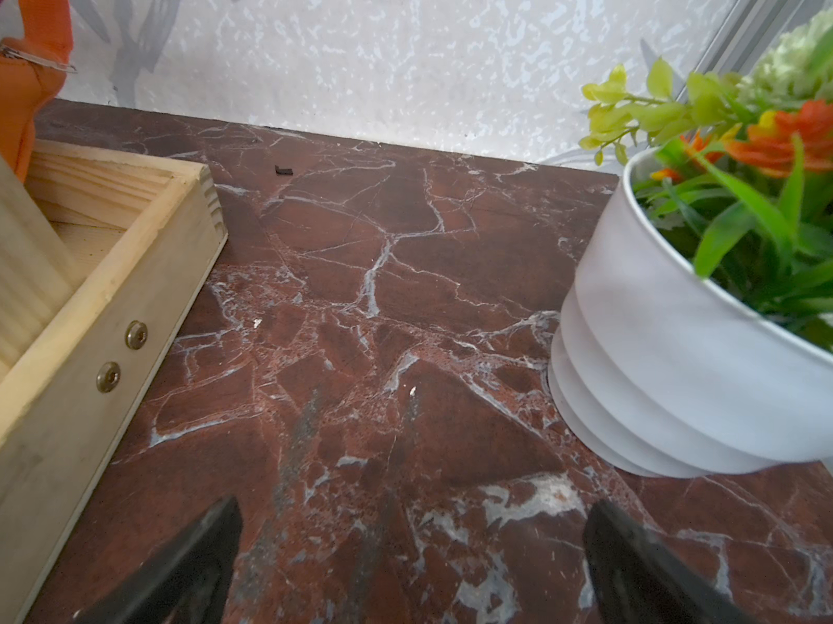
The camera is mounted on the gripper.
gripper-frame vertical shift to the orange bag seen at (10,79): 11cm up.
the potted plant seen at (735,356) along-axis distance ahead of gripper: 3cm.
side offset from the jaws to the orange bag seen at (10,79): 18cm left.
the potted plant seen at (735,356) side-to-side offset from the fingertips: 10cm right.
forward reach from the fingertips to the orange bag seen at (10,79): 12cm.
